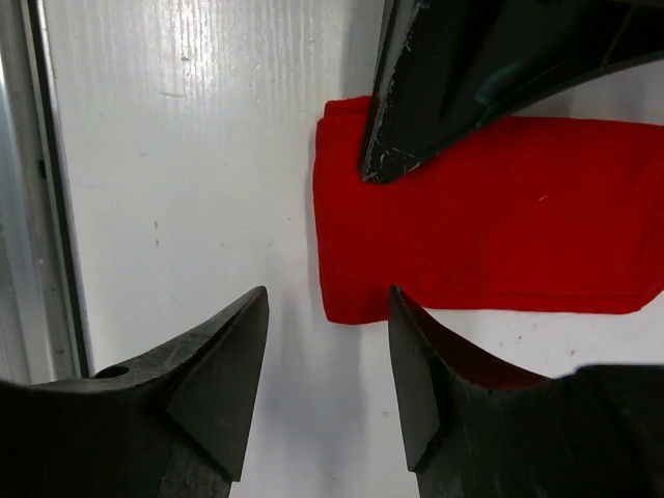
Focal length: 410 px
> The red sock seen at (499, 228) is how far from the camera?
179 millimetres
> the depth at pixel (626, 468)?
30 millimetres
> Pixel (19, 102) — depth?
158 millimetres
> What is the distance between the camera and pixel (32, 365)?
181 millimetres
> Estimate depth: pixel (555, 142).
173 millimetres
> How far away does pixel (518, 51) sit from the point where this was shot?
124 millimetres
